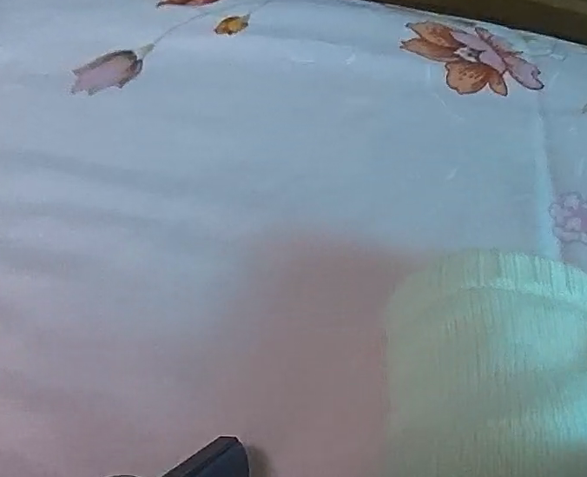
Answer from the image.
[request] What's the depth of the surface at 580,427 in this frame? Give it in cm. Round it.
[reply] 13 cm.
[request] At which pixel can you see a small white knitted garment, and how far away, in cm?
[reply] 570,367, 14 cm
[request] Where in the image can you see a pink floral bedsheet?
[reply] 94,228
